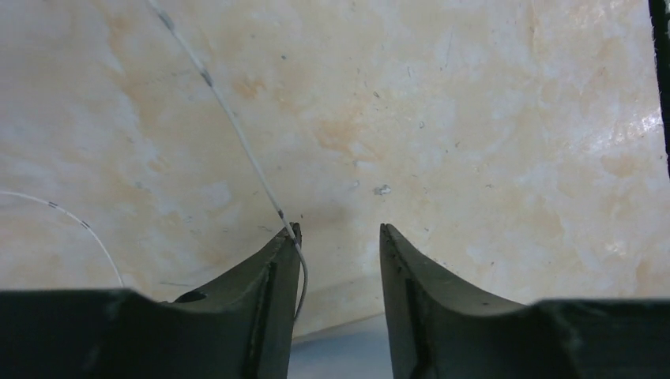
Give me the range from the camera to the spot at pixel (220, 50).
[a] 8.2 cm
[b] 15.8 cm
b
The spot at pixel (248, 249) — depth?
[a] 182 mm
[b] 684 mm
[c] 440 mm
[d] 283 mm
a
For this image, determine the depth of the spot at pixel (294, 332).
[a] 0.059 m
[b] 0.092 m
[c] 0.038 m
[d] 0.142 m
b
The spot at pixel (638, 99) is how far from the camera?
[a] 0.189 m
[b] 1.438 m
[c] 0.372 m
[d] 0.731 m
a
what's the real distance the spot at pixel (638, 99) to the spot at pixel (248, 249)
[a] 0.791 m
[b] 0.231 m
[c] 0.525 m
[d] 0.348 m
b
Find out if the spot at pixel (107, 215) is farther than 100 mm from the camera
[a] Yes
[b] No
a
